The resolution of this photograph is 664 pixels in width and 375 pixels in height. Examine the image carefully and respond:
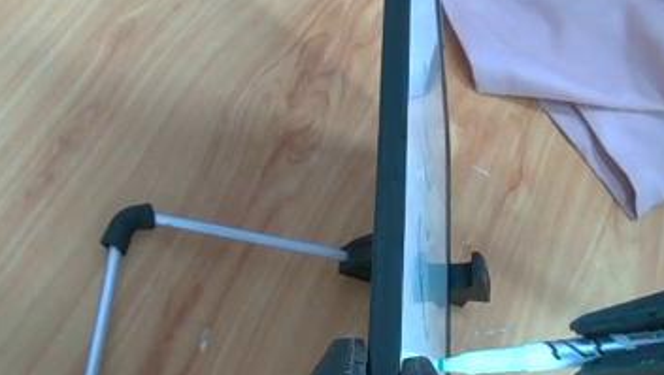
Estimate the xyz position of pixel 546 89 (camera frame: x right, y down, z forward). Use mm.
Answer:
(121, -55, 461)

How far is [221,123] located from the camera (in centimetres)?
38.1

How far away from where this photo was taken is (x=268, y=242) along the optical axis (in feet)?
1.184

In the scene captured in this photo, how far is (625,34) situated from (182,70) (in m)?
0.258

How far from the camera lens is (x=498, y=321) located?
1.293 ft

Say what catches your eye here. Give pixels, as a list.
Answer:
- wire prop (100, 334)

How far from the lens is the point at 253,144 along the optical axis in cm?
38.3

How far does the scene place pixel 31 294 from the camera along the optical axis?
1.027 ft

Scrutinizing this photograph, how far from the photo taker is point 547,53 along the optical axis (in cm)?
47.3

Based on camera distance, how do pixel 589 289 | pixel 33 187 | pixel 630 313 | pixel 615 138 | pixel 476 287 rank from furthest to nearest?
pixel 615 138
pixel 589 289
pixel 476 287
pixel 33 187
pixel 630 313

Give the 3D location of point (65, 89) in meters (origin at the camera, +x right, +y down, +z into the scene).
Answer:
(-0.113, -0.041, 0.358)

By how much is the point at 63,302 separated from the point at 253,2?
0.601ft

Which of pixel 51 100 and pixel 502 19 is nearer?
pixel 51 100

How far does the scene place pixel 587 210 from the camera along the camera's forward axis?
0.452 m

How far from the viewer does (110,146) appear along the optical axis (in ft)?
1.161

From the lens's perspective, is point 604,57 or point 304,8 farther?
point 604,57

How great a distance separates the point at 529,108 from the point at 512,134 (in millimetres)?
25

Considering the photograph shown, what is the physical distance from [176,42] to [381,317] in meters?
0.282
